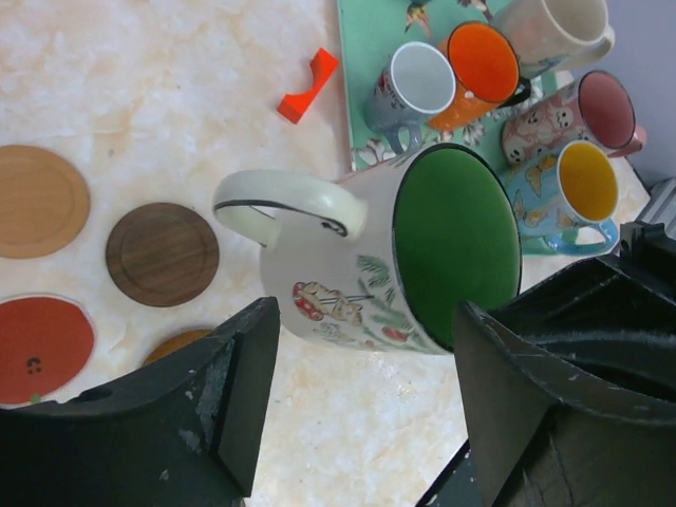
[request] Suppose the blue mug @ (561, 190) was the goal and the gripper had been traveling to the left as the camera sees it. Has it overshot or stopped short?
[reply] overshot
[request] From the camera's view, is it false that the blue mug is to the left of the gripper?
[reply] yes
